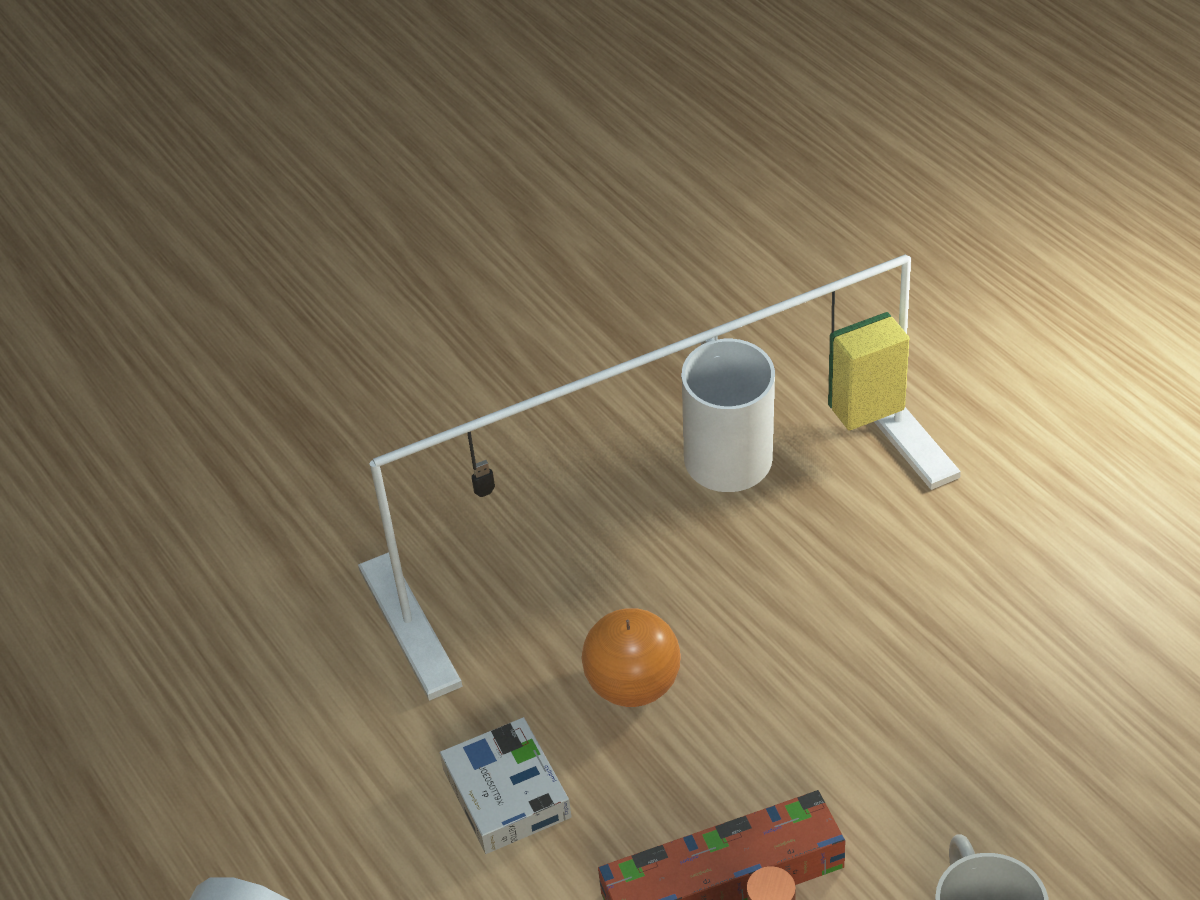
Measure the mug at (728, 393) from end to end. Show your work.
Physical span ~ 12.8 cm
Edge pixels: (728, 339), (728, 491)
Span in the image = 491 - 339 = 152 px
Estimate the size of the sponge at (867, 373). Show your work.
Physical span ~ 9.5 cm
Edge pixels: (867, 423), (869, 318)
Span in the image = sqrt((869 - 867)**2 + (423 - 318)**2) = 105 px
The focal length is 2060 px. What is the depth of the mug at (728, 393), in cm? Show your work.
Distance = focal length * physical span / span in the image = 2060 * 12.8 / 152 = 173.5 cm
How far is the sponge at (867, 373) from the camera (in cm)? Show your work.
Distance = focal length * physical span / span in the image = 2060 * 9.5 / 105 = 186.4 cm
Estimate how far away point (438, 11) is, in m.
2.377
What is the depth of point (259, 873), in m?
1.582
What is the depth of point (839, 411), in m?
1.777
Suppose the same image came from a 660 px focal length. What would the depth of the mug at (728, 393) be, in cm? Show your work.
Distance = focal length * physical span / span in the image = 660 * 12.8 / 152 = 55.6 cm
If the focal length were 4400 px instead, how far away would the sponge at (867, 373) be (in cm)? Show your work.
Distance = focal length * physical span / span in the image = 4400 * 9.5 / 105 = 398.1 cm
